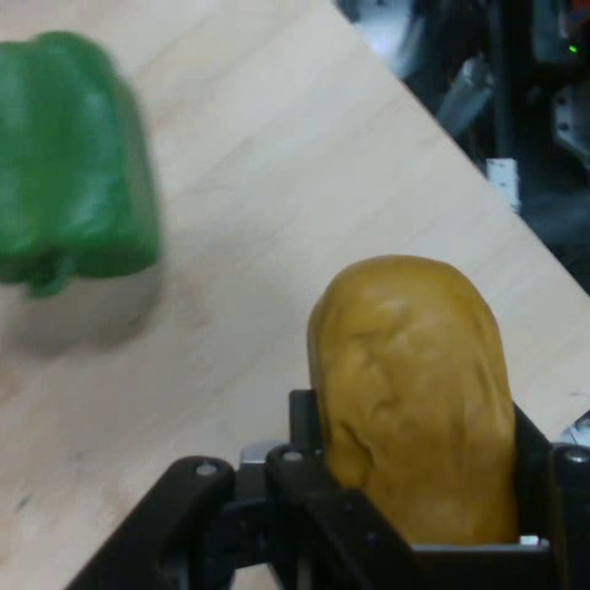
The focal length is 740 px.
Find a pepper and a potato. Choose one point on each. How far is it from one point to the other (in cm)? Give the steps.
Pepper: pixel (48, 161), depth ≈ 22.8 cm
Potato: pixel (413, 393), depth ≈ 15.2 cm
Gap across the image ≈ 11.5 cm
Depth gap = 22.8 − 15.2 = 7.6 cm
Distance = √(gap across the image² + depth gap²) = √(11.5² + 7.6²) = 13.8 cm
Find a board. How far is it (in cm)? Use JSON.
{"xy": [250, 245], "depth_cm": 28.9}
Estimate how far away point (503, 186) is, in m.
0.602
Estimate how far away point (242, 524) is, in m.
0.131
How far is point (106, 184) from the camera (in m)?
0.229
